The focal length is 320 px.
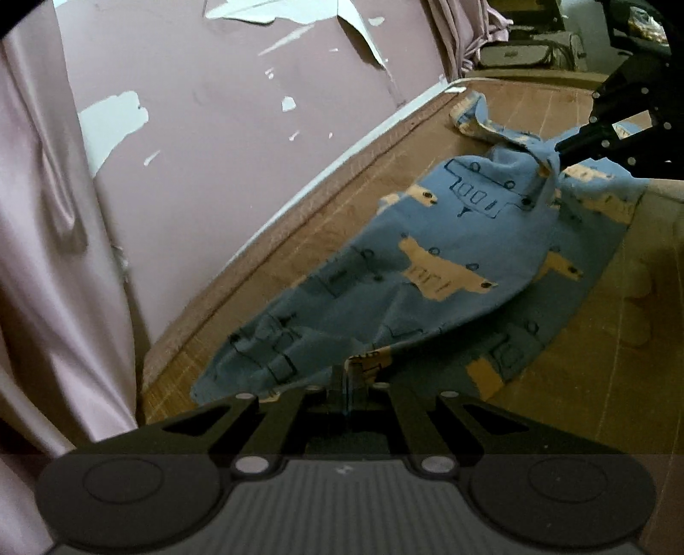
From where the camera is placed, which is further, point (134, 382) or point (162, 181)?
point (162, 181)

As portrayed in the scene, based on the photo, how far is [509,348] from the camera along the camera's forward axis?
0.170 meters

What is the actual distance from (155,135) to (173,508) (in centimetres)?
37.7

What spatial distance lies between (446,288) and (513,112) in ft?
1.462

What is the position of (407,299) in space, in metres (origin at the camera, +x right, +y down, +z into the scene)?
(0.043, 0.002, 0.215)

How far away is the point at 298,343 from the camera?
199mm

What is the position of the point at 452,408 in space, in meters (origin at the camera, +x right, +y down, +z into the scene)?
(0.030, 0.031, 0.082)

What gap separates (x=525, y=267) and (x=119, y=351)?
341 millimetres

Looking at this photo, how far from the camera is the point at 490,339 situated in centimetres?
17.7

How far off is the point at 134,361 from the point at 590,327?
1.242 feet

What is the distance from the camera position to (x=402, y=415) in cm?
7.9

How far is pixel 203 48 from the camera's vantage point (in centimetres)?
28.1

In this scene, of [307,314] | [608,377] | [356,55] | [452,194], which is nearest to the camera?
[608,377]

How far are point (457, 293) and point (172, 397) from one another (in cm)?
24.8

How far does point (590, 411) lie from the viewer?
0.125m

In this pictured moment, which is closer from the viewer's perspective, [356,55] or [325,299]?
[325,299]

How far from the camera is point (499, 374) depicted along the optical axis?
0.163 metres

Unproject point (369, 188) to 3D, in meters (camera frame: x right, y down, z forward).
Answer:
(0.031, -0.134, 0.376)

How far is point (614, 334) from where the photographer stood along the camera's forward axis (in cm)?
14.5

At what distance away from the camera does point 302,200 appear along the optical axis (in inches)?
15.80

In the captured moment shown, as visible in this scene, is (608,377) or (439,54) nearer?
(608,377)

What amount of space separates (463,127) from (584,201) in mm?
246

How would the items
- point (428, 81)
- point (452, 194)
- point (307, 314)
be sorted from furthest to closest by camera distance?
point (428, 81) > point (452, 194) > point (307, 314)
